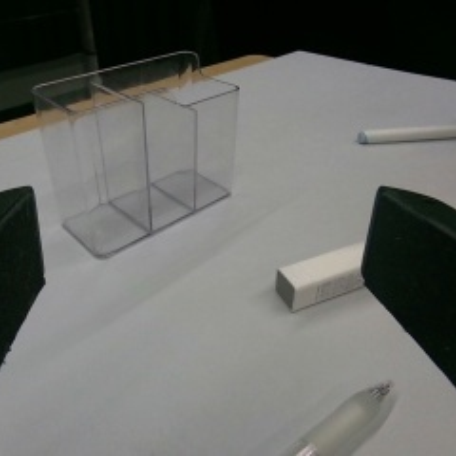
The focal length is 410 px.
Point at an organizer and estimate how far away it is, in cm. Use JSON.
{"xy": [139, 118], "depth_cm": 24.1}
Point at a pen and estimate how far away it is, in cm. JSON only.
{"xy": [341, 428], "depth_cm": 17.8}
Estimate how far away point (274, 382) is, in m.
0.20
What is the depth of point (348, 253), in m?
0.24
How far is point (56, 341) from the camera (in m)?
0.22
